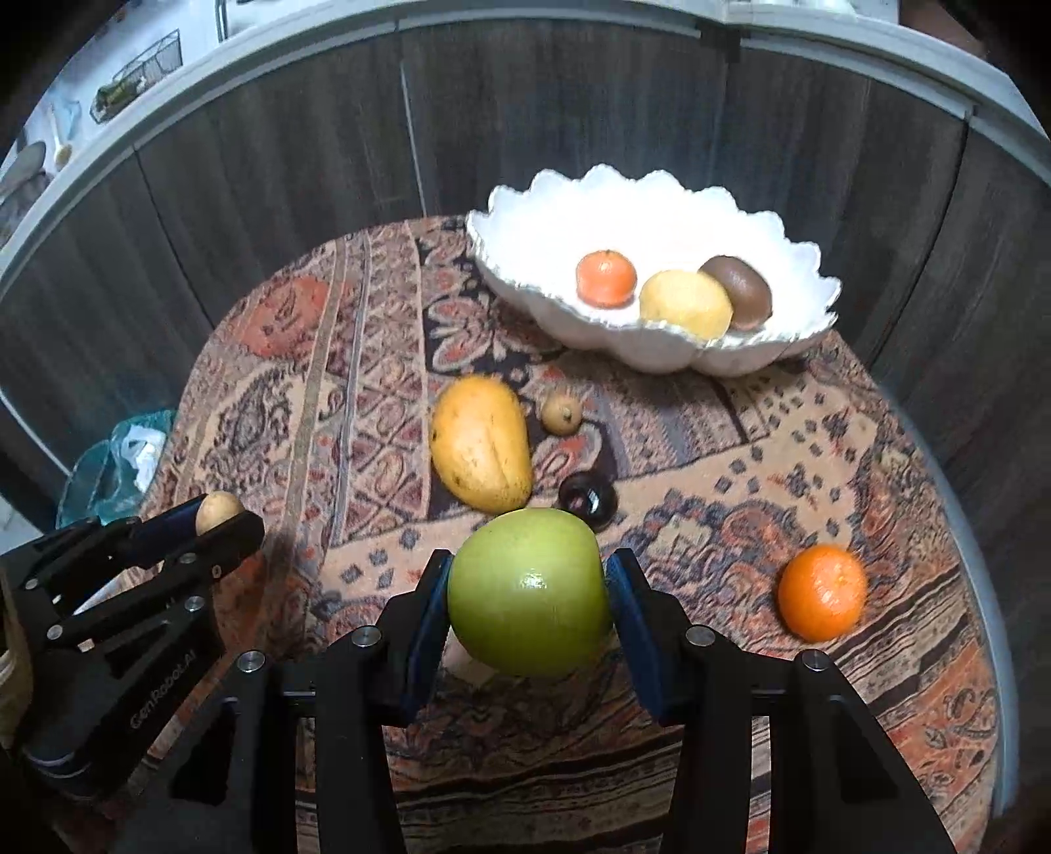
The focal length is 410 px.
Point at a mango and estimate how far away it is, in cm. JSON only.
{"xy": [481, 444], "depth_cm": 19.0}
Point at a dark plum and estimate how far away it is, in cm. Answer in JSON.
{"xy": [588, 501], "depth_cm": 18.1}
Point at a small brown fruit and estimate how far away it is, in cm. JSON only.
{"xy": [561, 412], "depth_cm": 21.5}
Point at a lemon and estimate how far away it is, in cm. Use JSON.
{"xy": [684, 304], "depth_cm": 22.1}
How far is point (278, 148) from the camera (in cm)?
33.2
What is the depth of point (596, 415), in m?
0.236
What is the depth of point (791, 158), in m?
0.316
